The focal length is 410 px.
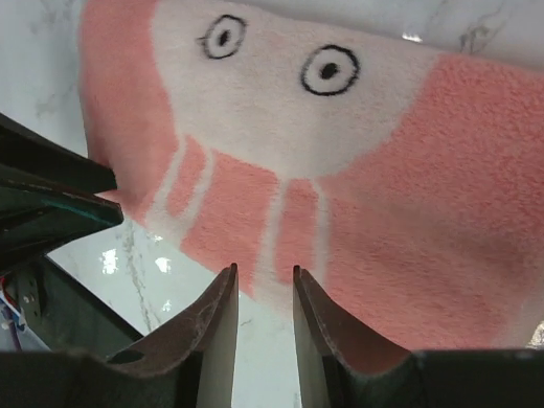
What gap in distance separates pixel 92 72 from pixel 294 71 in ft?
0.431

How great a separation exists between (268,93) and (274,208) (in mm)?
49

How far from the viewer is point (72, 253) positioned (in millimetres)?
358

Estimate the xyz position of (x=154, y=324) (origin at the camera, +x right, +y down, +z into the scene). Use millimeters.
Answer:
(-90, 92, 308)

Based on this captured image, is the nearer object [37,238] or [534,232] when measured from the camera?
[534,232]

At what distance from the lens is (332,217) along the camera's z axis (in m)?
0.166

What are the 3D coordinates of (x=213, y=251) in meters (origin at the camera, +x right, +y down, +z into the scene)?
(-0.029, 0.024, 0.206)

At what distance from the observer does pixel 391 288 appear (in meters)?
0.154

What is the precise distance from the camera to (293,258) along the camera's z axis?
18.0 cm

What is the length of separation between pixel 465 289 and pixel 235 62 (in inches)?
4.93

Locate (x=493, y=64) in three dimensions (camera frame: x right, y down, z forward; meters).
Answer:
(0.066, -0.042, 0.123)

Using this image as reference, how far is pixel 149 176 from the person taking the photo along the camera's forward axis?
0.739 feet

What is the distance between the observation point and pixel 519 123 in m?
0.121

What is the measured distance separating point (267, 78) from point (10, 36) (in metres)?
0.261

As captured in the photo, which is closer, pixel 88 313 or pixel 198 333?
pixel 198 333

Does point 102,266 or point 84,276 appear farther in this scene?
point 84,276

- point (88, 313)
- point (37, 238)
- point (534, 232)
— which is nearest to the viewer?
point (534, 232)

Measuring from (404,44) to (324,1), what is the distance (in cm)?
4.3

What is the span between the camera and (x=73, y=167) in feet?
0.738

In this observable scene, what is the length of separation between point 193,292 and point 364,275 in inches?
5.56

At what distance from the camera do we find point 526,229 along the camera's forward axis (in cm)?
12.5

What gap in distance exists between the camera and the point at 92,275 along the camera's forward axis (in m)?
0.347

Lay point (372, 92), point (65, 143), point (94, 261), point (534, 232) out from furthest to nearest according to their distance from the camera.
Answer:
point (94, 261) > point (65, 143) > point (372, 92) > point (534, 232)
